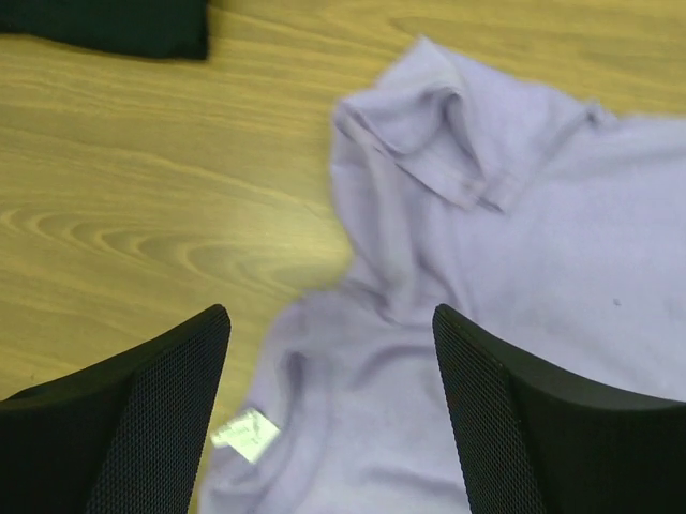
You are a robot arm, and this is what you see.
point [416, 348] depth (from camera): 10.2 inches
measured depth of point [27, 381]: 11.4 inches
point [279, 147] z distance from camera: 10.5 inches
range to point [642, 343]: 9.6 inches
